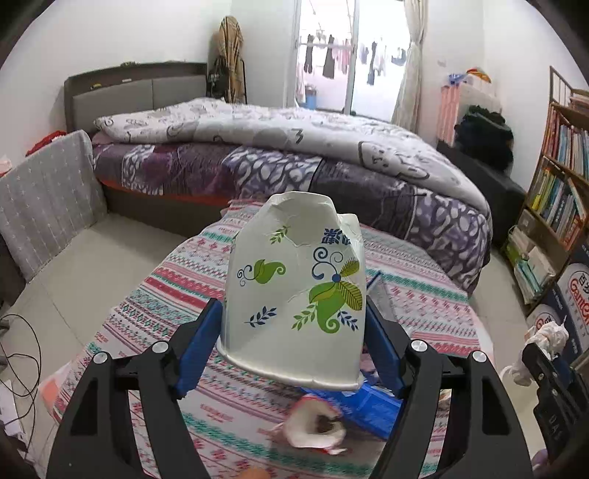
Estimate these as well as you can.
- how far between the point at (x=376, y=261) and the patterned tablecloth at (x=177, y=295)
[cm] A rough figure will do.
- 36cm
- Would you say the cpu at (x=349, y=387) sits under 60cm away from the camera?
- not visible
